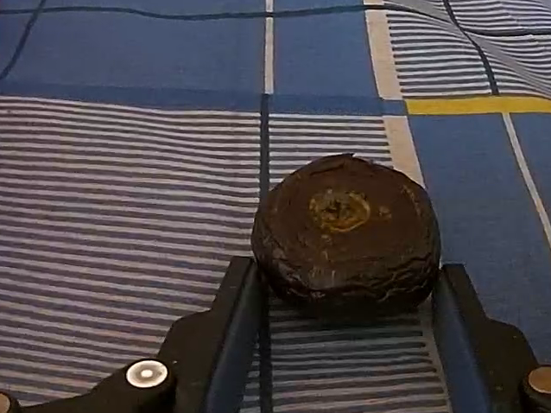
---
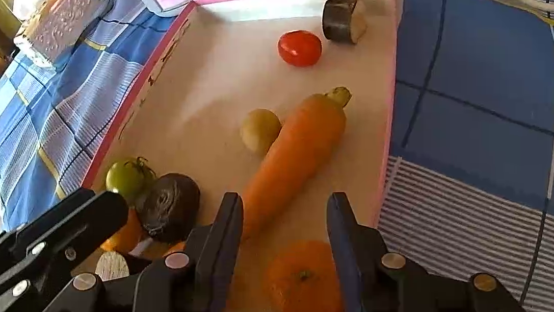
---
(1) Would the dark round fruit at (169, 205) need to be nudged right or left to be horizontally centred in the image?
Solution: right
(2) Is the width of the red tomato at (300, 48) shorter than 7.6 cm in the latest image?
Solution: yes
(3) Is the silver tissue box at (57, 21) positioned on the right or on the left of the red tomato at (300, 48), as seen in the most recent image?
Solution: left
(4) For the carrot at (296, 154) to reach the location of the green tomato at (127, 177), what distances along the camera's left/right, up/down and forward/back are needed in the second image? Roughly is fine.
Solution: left: 11 cm, down: 2 cm, forward: 2 cm
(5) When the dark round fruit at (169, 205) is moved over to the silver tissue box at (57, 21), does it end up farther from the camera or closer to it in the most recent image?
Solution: farther
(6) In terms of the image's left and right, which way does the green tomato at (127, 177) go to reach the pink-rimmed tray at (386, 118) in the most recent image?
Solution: right
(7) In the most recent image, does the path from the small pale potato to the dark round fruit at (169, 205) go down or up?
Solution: down
